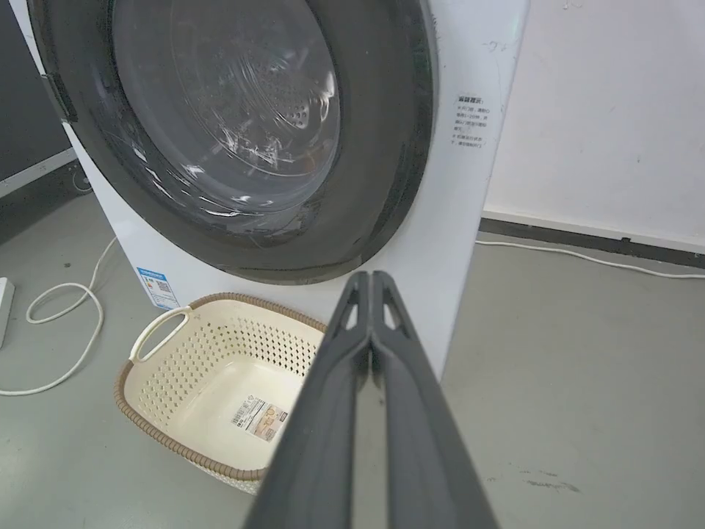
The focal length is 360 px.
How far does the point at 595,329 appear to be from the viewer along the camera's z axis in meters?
0.730

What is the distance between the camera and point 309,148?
0.440m

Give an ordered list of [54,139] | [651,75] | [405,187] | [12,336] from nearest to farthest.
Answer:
1. [405,187]
2. [651,75]
3. [12,336]
4. [54,139]

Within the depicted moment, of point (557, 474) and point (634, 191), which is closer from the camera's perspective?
point (557, 474)

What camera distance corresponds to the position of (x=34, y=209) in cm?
119.6

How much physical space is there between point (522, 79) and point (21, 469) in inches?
45.68

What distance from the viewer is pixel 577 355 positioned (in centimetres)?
68.5

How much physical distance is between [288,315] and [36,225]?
3.423 ft

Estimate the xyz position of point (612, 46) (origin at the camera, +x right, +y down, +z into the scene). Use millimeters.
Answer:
(507, -425, 666)

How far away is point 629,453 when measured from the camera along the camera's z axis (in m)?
0.543

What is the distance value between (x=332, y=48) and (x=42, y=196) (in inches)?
56.88

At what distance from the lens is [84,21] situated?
15.62 inches

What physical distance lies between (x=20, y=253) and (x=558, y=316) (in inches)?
55.23

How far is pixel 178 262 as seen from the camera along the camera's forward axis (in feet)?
2.107

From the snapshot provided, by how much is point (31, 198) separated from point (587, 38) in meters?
1.704

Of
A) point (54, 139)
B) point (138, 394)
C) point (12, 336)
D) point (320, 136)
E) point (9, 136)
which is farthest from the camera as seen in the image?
point (54, 139)

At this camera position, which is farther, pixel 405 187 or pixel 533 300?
pixel 533 300

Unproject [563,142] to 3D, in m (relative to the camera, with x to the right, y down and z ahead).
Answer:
(0.479, -0.279, 0.799)

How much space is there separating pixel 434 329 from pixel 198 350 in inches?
15.96

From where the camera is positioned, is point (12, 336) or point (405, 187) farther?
point (12, 336)

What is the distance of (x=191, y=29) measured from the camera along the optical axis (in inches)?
16.04

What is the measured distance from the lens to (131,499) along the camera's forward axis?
518 millimetres

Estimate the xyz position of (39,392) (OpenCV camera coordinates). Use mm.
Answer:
(-577, 236, 655)
